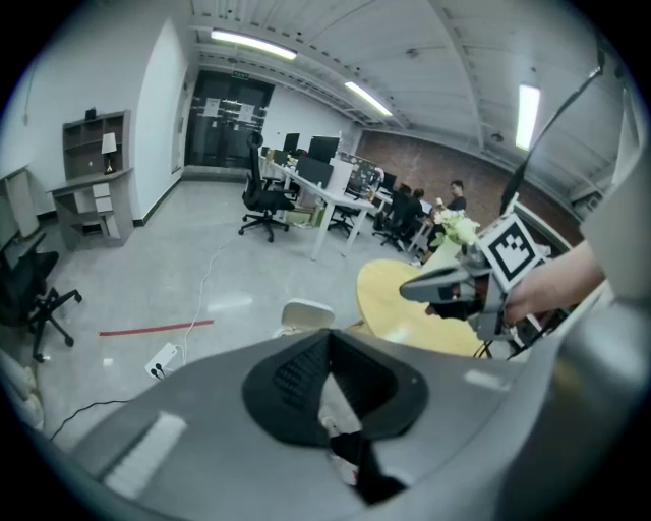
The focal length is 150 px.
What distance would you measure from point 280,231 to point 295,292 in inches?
42.21

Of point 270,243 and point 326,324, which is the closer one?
point 326,324

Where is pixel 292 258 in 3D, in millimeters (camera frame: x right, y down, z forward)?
(-378, 63, 1652)

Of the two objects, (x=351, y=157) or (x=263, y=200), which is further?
(x=263, y=200)

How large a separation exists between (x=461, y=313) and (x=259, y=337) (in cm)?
104.5

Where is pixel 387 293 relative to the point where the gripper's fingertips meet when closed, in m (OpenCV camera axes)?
(0.201, 0.087, 0.392)

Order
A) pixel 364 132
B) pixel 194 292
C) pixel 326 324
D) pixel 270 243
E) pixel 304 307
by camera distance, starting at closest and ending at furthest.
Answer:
pixel 304 307 < pixel 326 324 < pixel 194 292 < pixel 270 243 < pixel 364 132

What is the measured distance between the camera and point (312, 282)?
57.57 inches

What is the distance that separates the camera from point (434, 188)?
9.926 feet

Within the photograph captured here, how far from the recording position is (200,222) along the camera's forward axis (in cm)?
160.8

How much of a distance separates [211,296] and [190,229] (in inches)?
41.90

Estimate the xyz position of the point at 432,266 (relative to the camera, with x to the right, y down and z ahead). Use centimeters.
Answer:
(42.4, 5.2, 54.1)

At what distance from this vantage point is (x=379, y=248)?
106.85 inches

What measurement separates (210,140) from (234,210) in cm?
249.7

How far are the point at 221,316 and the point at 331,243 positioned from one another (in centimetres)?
167.8

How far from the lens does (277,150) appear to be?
2.41 metres

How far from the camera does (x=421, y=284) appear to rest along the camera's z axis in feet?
0.65

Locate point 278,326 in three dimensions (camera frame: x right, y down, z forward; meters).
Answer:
(-0.340, 0.511, 0.983)

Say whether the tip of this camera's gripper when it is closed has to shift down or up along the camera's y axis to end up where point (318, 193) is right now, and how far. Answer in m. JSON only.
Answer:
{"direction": "up", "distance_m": 0.658}

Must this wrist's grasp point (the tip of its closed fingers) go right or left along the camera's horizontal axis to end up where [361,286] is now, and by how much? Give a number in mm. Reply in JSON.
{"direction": "right", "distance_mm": 107}

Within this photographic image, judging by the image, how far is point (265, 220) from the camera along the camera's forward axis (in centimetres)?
185.2

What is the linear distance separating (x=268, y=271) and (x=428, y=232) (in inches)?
139.78

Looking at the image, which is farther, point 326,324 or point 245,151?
point 245,151

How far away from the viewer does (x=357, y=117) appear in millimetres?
3707

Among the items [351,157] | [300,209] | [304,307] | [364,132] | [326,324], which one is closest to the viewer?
[304,307]

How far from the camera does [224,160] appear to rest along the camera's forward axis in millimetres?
3108

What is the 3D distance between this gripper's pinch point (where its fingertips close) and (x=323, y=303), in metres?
1.24
